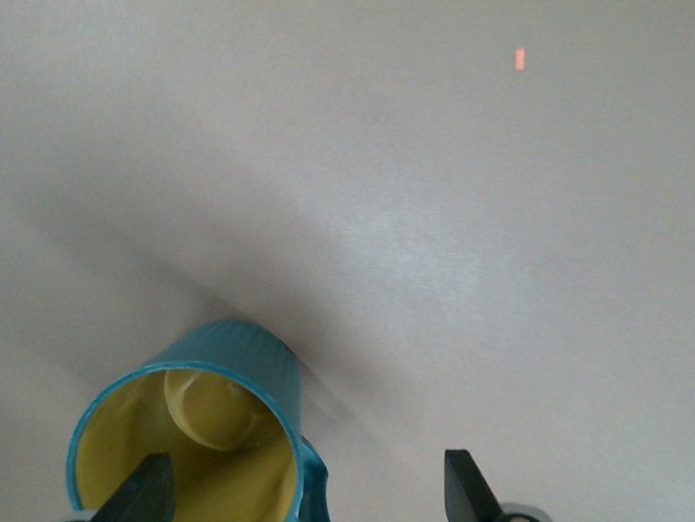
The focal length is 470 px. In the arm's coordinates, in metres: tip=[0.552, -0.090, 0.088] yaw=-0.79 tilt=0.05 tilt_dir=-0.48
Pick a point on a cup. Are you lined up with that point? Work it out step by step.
Cup: at (214, 402)
Going straight down, the gripper lands at: (309, 441)
Error right in the image ≈ -0.051 m
Error up in the image ≈ -0.006 m, ignoring height (the point only appears above the landing spot because of the viewpoint)
Image right, in the arm's axes = (cos(yaw), sin(yaw)) = (cos(-0.79), sin(-0.79)) = (0.704, -0.710)
Image up, in the arm's axes = (-sin(yaw), cos(yaw)) = (0.710, 0.704)
Move = error right × image right + error up × image up = -0.051 × (0.704, -0.710) + (-0.006) × (0.710, 0.704) = (-0.040, 0.032) m
Target = tip + move = (0.552, -0.090) + (-0.040, 0.032) = (0.512, -0.058) m
Distance to move = √((-0.040)² + 0.032²) = 0.051 m
Lined up (within 0.02 m)? 0.051 ≥ 0.02, so no
